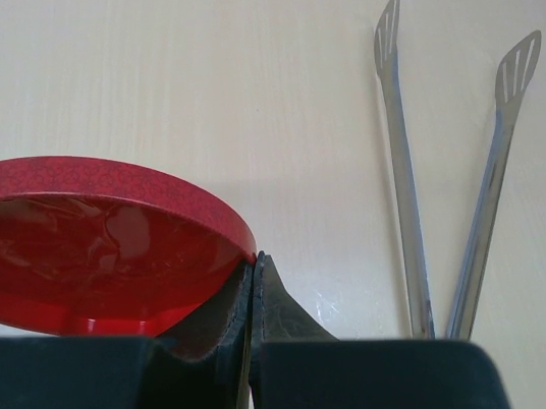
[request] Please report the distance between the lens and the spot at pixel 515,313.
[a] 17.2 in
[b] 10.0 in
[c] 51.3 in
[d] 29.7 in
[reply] [b] 10.0 in
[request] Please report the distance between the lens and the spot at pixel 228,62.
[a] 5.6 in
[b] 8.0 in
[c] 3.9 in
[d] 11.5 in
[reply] [d] 11.5 in
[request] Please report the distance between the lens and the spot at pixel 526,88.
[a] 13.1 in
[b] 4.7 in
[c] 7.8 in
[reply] [a] 13.1 in
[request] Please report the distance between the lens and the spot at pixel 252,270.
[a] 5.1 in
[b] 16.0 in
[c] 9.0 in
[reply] [a] 5.1 in
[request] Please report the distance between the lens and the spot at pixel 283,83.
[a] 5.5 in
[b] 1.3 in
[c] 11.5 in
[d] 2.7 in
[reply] [c] 11.5 in
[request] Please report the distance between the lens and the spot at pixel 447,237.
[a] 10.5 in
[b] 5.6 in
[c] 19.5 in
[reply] [a] 10.5 in
